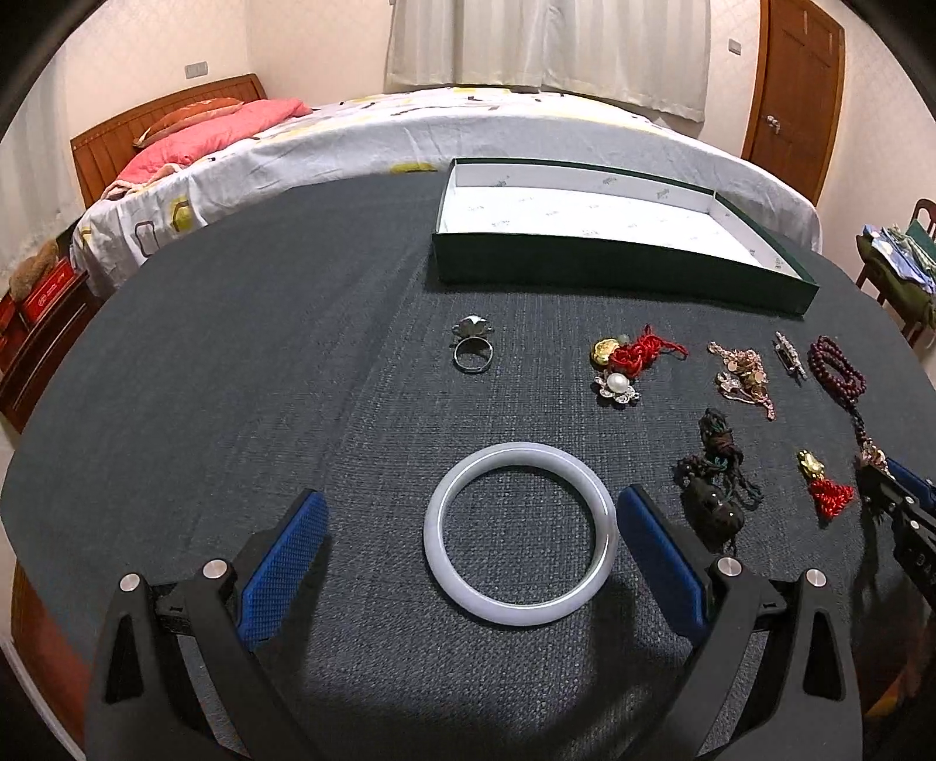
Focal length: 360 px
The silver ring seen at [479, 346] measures 2.0 centimeters across.
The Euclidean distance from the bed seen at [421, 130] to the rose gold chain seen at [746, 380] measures 56.7 centimeters.
